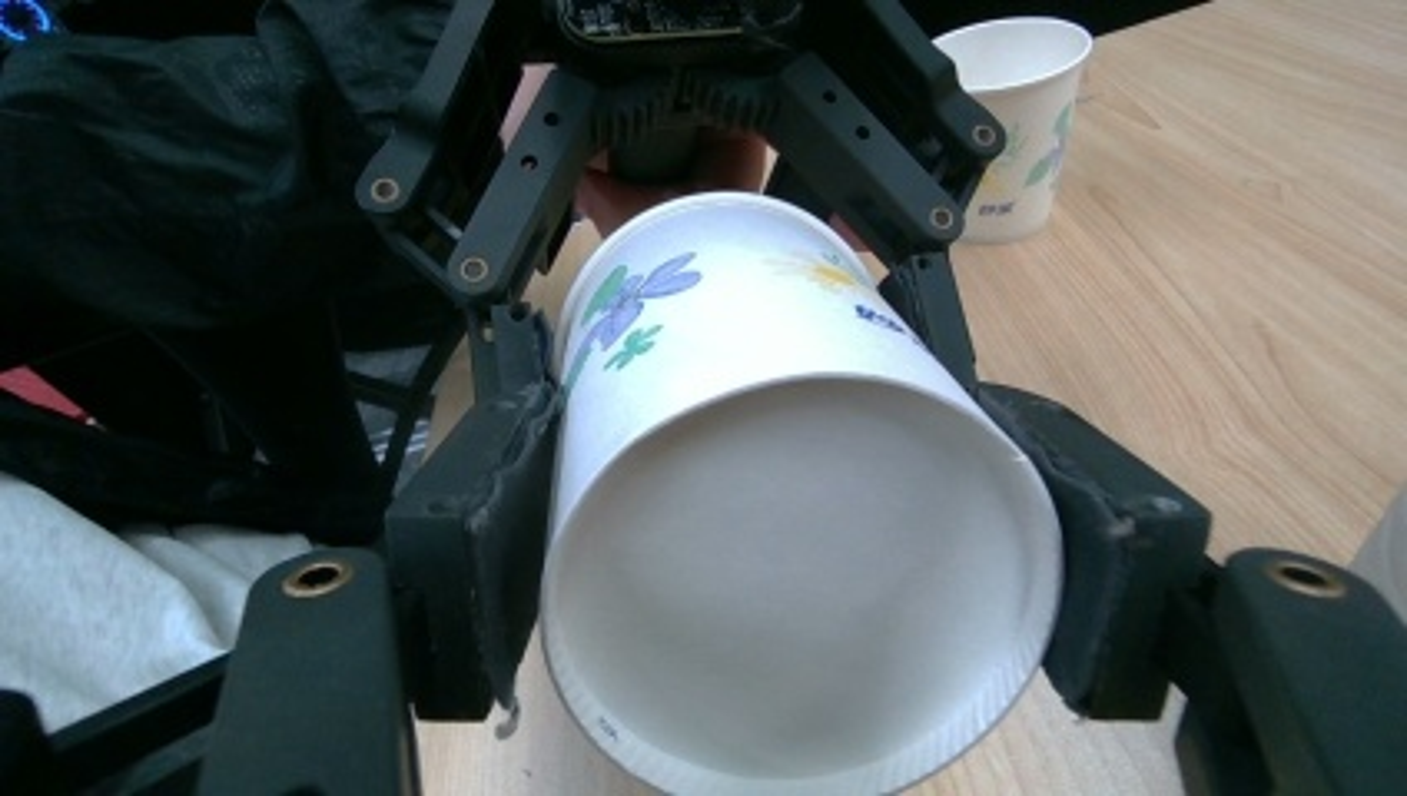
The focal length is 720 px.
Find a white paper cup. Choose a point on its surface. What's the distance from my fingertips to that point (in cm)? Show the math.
Where the fingertips would meet: pixel (759, 439), depth ~ 11.2 cm
White paper cup: pixel (804, 572), depth ~ 7.3 cm
Ahead = object depth - fingertip depth = 7.3 - 11.2 = -3.9 cm
Right of the fingertips ~ 0.2 cm
Down from the fingertips ~ 1.1 cm
Distance = sqrt(ahead**2 + right**2 + down**2) = sqrt((-3.9)**2 + 0.2**2 + 1.1**2) = 4.1 cm
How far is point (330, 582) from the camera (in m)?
0.067
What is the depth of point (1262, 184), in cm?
32.6
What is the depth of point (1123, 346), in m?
0.280
